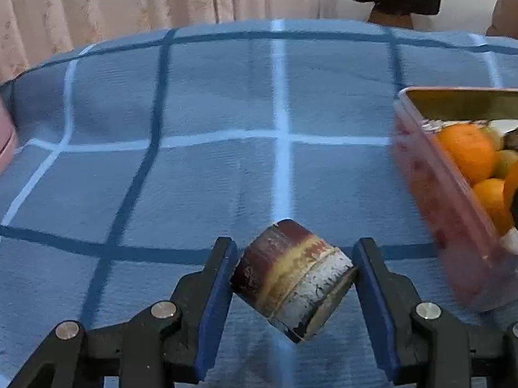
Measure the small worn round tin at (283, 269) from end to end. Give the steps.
Real size ≈ 3.3 cm
Edge pixels: (250, 242), (334, 310)
Size in pixels = √((334 - 250)² + (310 - 242)²) = 108 px
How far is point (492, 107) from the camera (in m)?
0.246
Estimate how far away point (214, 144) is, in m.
0.244
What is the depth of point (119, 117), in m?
0.263
